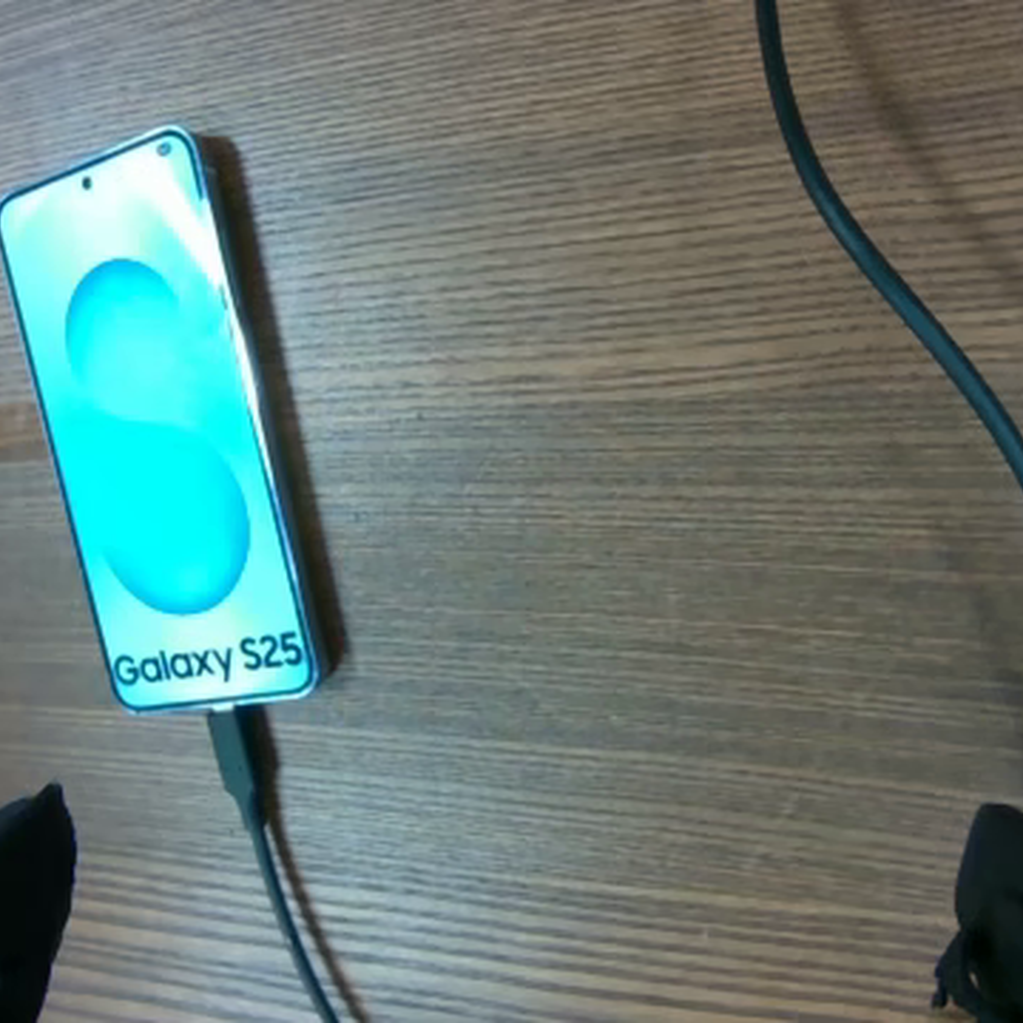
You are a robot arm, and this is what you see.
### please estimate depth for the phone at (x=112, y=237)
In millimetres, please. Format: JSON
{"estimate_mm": 236}

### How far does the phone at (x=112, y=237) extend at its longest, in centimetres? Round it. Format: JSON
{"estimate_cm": 15}

